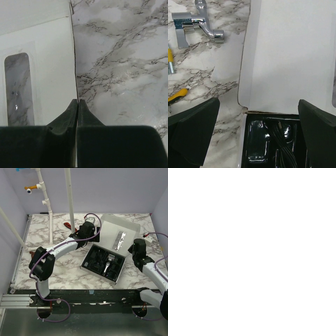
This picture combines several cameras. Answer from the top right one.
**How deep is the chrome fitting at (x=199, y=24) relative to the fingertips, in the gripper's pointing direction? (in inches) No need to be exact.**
6

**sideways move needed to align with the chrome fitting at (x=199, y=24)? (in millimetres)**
106 to the left

